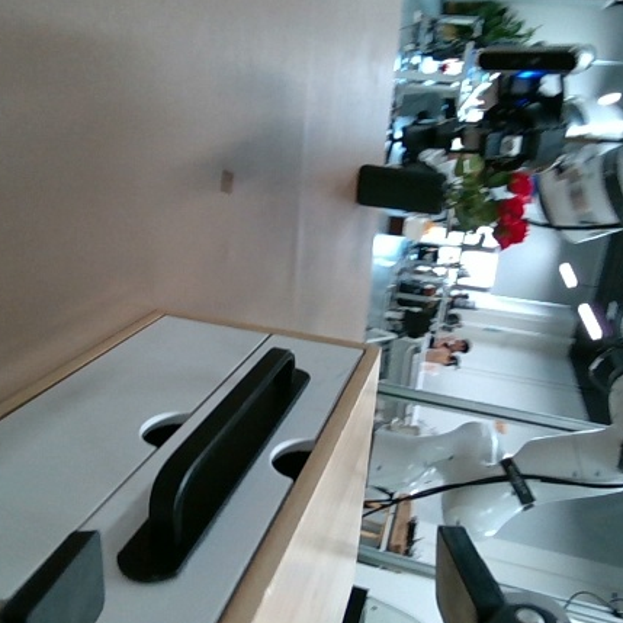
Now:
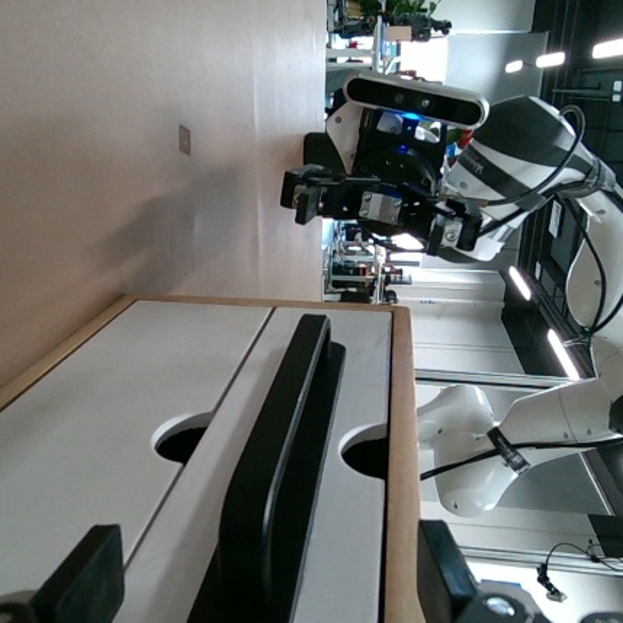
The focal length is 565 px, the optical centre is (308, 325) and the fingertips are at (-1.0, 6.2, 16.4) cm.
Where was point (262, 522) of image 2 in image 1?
[177, 491]
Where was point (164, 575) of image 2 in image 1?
[121, 517]
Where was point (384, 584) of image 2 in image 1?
[260, 546]
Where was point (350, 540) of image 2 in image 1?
[250, 516]
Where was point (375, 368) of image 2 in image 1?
[327, 395]
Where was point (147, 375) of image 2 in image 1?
[153, 379]
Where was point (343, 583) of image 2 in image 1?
[233, 541]
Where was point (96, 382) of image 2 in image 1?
[114, 380]
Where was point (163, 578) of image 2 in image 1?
[119, 518]
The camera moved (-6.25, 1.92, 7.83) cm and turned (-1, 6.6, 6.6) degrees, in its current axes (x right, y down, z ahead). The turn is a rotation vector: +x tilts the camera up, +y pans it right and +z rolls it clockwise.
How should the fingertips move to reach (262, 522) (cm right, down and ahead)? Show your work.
In image 1: (177, 491)
Lens distortion: small
Corrected for the turn = (177, 491) rotated by (1, -6.6, -6.6) degrees = (128, 504)
Parallax in x = 128 - 262 = -134 px
Pixels from centre = 128 - 308 = -180 px
Depth = (focal length · move right - pixels from centre · move ahead) / parallax = (565 · (-6.25) - (-180) · 7.83) / (-134) = (-3531.25 - (-1409.4)) / (-134) = -2121.85 / (-134) = 15.8 cm
Right of the camera = (x - centre x) · depth / focal length = (262 - 308) · 15.8 / 565 = -1.3 cm
Down from the camera = (y - centre y) · depth / focal length = (522 - 325) · 15.8 / 565 = 5.5 cm
Offset = (right, down, depth) - fingertips = (-1.3, 5.5, 15.8) - (-1.0, 6.2, 16.4) = (-0.3, -0.7, -0.6) cm
Would the fingertips close on that exact spot? yes
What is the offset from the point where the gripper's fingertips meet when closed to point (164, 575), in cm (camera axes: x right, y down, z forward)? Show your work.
In image 1: (121, 517)
Lens distortion: small
Corrected for the turn = (121, 517) rotated by (1, -6.6, -6.6) degrees = (71, 539)
Parallax in x = 71 - 164 = -93 px
Pixels from centre = 71 - 308 = -237 px
Depth = (focal length · move right - pixels from centre · move ahead) / parallax = (565 · (-6.25) - (-237) · 7.83) / (-93) = (-3531.25 - (-1855.71)) / (-93) = -1675.54 / (-93) = 18.0 cm
Right of the camera = (x - centre x) · depth / focal length = (164 - 308) · 18.0 / 565 = -4.6 cm
Down from the camera = (y - centre y) · depth / focal length = (575 - 325) · 18.0 / 565 = 8.0 cm
Offset = (right, down, depth) - fingertips = (-4.6, 8.0, 18.0) - (-1.0, 6.2, 16.4) = (-3.6, 1.8, 1.6) cm
Would the fingertips close on that exact spot? no
